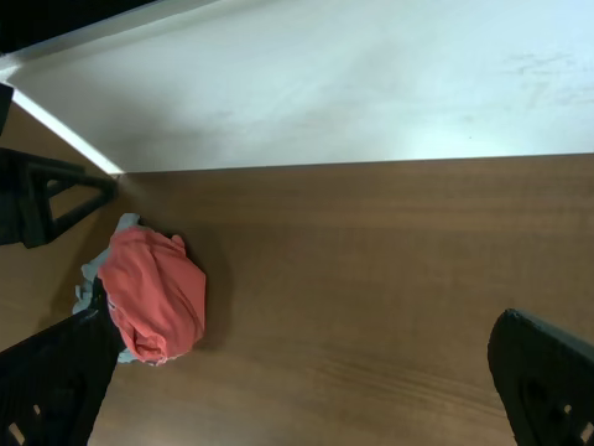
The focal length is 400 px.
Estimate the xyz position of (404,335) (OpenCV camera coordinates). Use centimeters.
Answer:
(16.3, 17.1, 60.9)

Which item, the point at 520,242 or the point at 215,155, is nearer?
the point at 520,242

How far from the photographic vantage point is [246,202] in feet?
2.974

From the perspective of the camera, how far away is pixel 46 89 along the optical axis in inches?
35.86

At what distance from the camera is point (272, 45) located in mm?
621

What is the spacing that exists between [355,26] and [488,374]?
1.663ft

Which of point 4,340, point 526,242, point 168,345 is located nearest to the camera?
point 526,242

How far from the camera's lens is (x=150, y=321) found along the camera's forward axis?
28.22 inches

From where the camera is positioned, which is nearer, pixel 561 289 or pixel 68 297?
pixel 561 289

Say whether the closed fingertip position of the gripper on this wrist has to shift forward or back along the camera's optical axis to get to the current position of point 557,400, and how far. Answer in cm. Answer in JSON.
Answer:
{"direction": "back", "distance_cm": 1.7}

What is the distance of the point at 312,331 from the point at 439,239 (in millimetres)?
262

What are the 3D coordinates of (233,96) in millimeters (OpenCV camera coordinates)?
(-119, -237, 751)

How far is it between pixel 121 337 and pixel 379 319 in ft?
1.492

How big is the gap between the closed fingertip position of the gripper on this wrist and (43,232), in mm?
325

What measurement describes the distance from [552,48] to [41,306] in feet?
3.860

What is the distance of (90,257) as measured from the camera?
41.16 inches

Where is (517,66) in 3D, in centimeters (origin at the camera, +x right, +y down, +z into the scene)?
(29.9, -21.2, 53.5)

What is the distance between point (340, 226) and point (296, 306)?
17.3 centimetres

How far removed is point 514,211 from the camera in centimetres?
63.5

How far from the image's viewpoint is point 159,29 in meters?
0.655

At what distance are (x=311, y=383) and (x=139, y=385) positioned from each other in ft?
1.175

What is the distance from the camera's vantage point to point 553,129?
610mm

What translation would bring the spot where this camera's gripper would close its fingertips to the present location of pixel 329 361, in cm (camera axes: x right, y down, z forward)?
(5.1, 18.5, 54.3)

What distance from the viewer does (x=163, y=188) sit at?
41.98 inches

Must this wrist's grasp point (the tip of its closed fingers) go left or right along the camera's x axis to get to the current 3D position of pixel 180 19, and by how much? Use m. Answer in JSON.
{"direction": "left", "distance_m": 0.183}

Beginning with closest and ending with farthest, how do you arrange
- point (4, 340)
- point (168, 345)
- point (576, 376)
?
point (576, 376) < point (168, 345) < point (4, 340)
